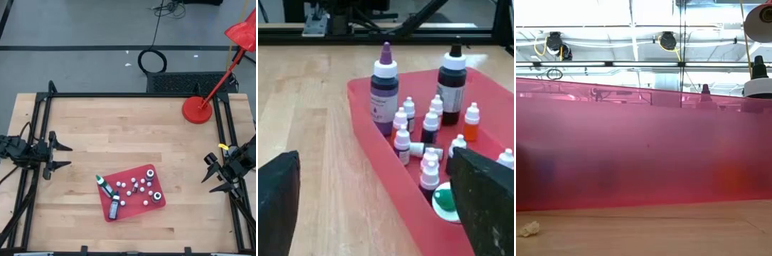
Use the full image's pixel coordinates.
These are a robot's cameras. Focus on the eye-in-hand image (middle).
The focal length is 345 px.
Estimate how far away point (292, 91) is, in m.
0.571
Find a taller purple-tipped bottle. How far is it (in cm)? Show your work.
Position in the image: (386, 89)
Edges: (370, 89), (397, 89)
Span in pixels = 397 - 370 = 27 px
Physical span ~ 3.2 cm
Depth = focal length * physical span / span in pixels = 345 * 3.2 / 27 = 40.9 cm
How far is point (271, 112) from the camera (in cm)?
51.5
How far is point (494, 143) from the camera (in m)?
0.436
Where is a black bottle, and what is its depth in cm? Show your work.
Position in the image: (452, 84)
Edges: (449, 126), (454, 46)
Span in pixels = sqrt((454 - 449)**2 + (126 - 46)**2) = 80 px
Physical span ~ 10.8 cm
Depth = focal length * physical span / span in pixels = 345 * 10.8 / 80 = 46.6 cm
